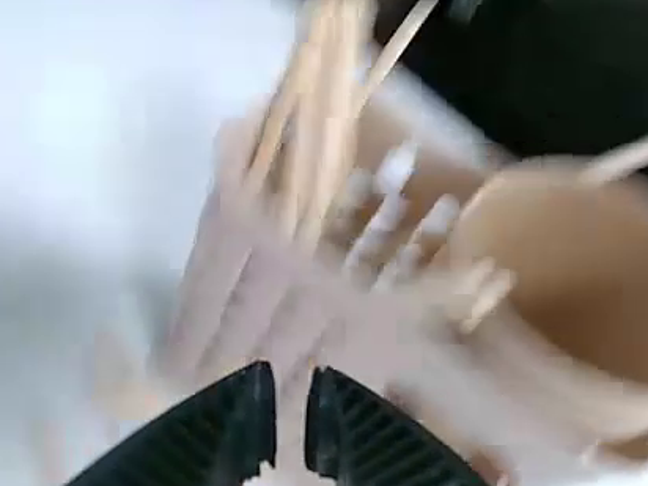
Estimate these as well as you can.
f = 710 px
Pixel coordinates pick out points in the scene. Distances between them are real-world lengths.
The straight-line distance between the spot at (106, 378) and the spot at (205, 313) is 0.079 m.
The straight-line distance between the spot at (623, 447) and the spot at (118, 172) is 0.279 m.
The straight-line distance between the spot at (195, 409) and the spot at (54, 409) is 0.201 m.
